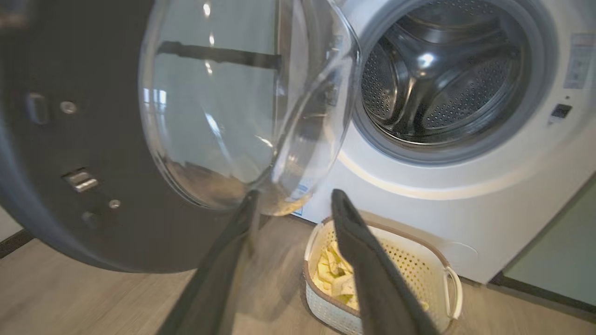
The camera is separated from the point at (x=547, y=295) by 56cm.
The camera is separated from the point at (x=96, y=319) by 50cm.
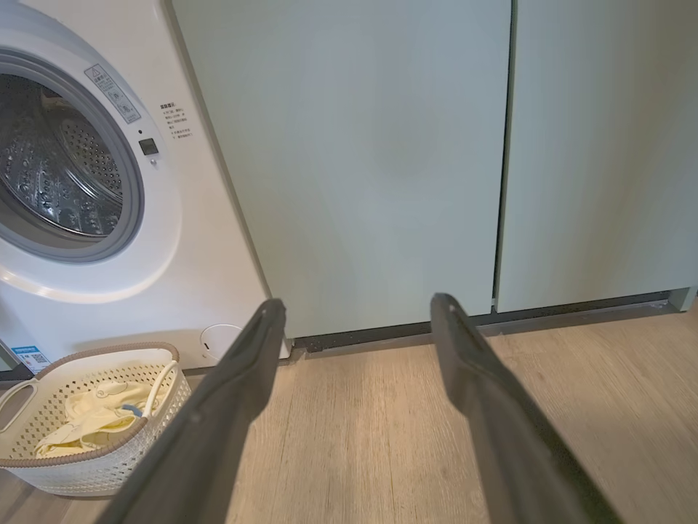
The camera is separated from the point at (x=78, y=356) by 70cm.
The camera is separated from the point at (x=417, y=338) by 80cm.
